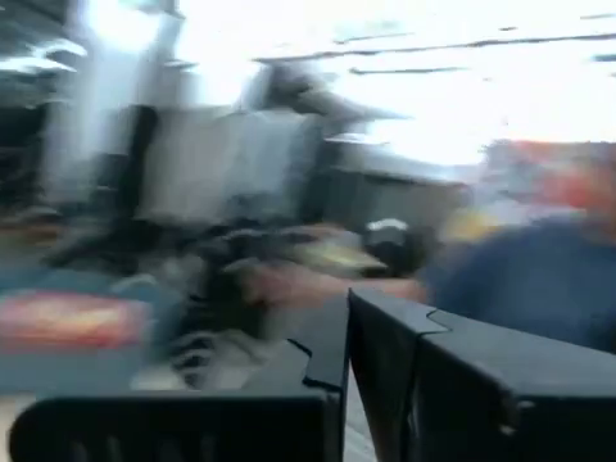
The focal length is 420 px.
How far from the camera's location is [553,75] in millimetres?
2583

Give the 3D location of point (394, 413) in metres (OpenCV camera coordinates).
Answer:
(0.014, 0.030, 0.067)

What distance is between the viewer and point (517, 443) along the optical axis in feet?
0.12

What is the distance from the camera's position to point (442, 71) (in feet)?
9.33

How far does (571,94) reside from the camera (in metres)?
2.52

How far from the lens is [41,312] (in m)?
0.59

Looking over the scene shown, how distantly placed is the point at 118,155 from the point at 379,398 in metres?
1.35

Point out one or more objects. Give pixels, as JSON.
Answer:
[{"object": "person", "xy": [585, 271]}]

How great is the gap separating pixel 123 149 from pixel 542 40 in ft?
8.76

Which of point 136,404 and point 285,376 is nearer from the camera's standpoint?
point 136,404

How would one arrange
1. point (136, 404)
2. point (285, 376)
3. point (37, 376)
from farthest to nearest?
point (37, 376), point (285, 376), point (136, 404)

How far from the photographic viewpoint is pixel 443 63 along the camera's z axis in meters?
2.85

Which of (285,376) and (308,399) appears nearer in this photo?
(308,399)

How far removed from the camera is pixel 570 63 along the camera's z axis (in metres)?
2.57

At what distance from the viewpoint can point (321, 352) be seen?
2.69 inches

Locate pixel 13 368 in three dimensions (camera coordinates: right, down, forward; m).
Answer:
(-0.386, 0.181, 0.535)

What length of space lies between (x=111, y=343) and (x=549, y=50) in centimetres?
302.6

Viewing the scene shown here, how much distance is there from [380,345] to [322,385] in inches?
0.87
